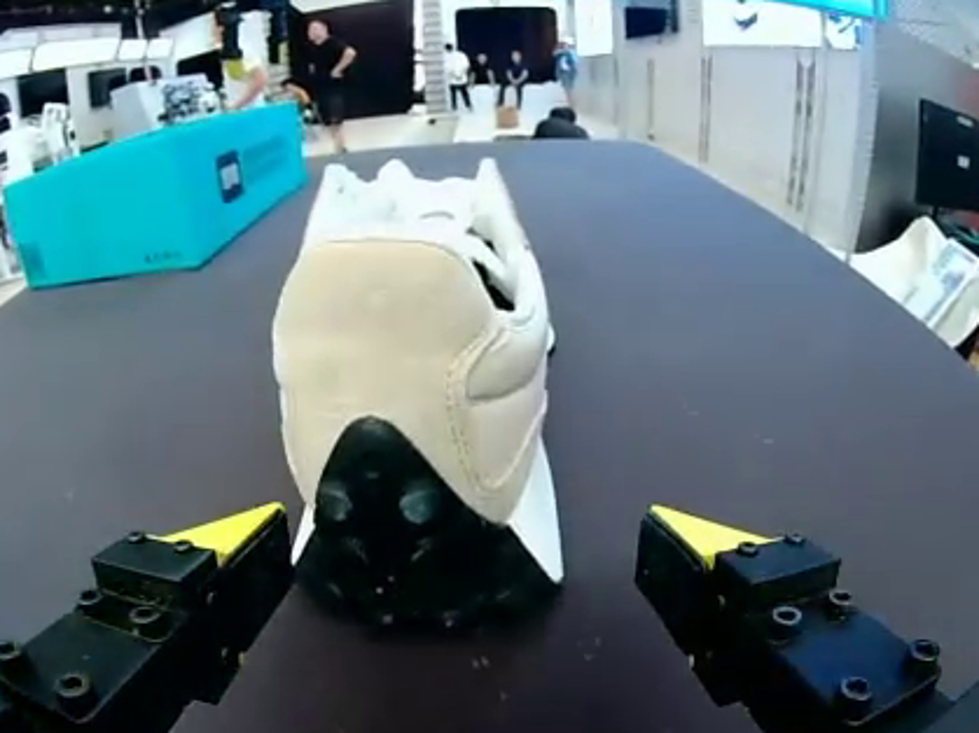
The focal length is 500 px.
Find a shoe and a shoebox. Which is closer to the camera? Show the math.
Shoe: pixel (414, 325), depth ≈ 11.4 cm
Shoebox: pixel (160, 199), depth ≈ 40.2 cm
Depths: 11.4 < 40.2
Answer: shoe
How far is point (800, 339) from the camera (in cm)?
27.4
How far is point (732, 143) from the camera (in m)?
3.965
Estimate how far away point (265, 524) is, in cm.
9.7
